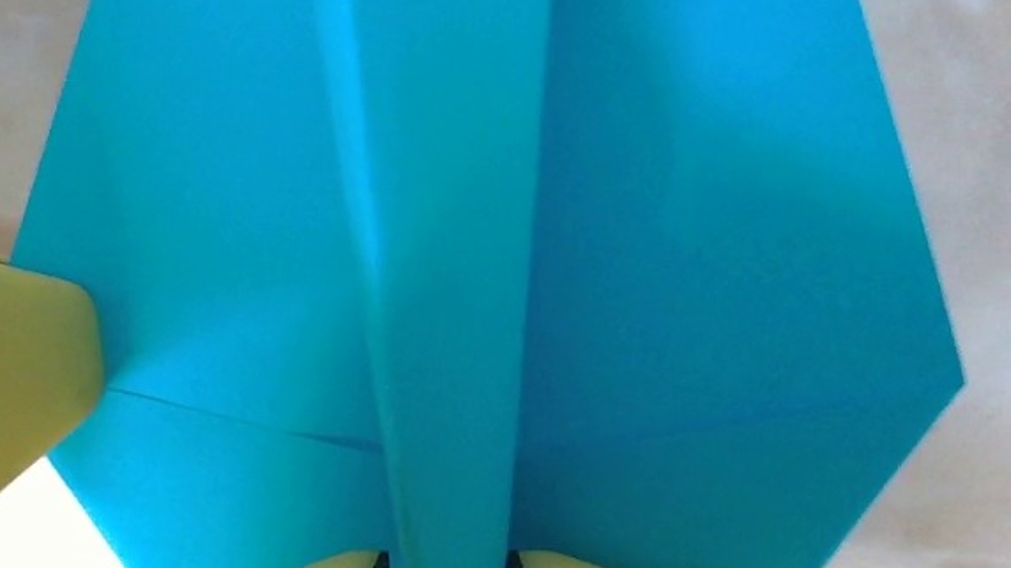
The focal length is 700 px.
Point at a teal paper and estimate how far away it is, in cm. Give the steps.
Position in the image: (686, 358)
Opposite edges: (99, 312), (944, 312)
Apparent size = 944 − 99 = 845 px
Physical size ≈ 11.7 cm
Distance = focal length × physical size / apparent size = 700 × 11.7 / 845 = 9.7 cm
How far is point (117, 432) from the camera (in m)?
0.10
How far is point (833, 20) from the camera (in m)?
0.08
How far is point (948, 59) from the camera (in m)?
0.09
